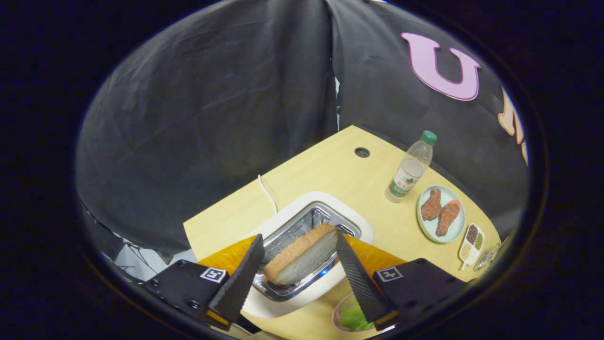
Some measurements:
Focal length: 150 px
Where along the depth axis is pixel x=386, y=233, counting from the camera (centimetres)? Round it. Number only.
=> 30
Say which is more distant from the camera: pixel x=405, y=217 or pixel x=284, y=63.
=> pixel x=284, y=63
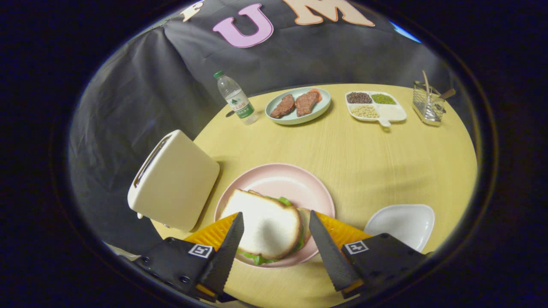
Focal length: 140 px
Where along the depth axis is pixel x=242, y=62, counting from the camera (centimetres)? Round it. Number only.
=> 50
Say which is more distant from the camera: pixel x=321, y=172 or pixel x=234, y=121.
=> pixel x=234, y=121
